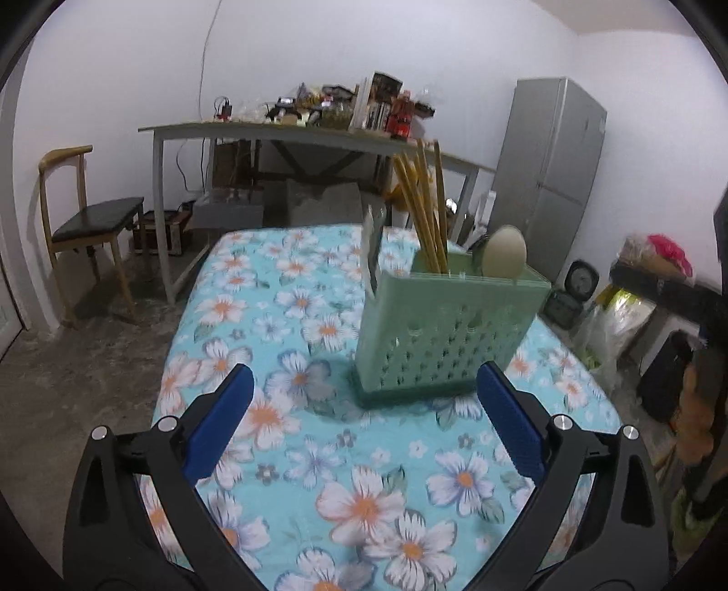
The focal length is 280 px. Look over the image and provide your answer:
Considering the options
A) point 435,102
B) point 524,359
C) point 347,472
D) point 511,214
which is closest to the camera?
point 347,472

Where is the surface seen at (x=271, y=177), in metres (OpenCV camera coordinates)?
(-0.626, -0.745, 1.686)

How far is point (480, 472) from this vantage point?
0.200m

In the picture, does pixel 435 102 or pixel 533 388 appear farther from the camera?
pixel 435 102

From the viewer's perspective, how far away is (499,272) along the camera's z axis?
238mm

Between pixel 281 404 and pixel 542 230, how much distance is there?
7.056 feet

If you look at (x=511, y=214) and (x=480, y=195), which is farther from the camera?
(x=480, y=195)

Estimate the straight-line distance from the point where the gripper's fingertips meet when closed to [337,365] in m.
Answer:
0.171

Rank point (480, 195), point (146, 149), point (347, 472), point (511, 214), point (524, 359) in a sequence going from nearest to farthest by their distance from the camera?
1. point (347, 472)
2. point (524, 359)
3. point (146, 149)
4. point (511, 214)
5. point (480, 195)

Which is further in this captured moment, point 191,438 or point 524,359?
point 524,359

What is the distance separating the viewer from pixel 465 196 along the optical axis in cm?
89.8

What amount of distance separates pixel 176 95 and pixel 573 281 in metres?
3.006

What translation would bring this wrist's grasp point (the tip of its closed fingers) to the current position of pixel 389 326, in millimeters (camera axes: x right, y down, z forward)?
(18, -7, 79)

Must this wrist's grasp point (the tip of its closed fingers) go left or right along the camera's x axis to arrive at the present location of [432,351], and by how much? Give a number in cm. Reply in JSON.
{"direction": "right", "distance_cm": 5.9}

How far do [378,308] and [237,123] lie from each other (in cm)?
77.6

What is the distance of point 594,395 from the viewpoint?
0.964 ft

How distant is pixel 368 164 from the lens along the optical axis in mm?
1776

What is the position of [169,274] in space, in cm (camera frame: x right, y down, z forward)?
(-80.2, -5.9, 93.7)

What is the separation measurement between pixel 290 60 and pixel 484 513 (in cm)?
238.6

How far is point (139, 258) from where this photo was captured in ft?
3.952

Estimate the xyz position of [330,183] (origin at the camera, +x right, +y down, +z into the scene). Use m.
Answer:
(-0.222, -0.660, 1.649)

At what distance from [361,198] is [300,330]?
1220 mm

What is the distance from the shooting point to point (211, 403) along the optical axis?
0.252 feet

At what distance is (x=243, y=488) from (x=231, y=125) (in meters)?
0.870

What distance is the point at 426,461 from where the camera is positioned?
0.681 ft

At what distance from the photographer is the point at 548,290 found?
0.780 feet

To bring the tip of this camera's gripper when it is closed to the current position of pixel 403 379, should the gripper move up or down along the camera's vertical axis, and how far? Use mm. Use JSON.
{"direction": "down", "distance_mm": 49}
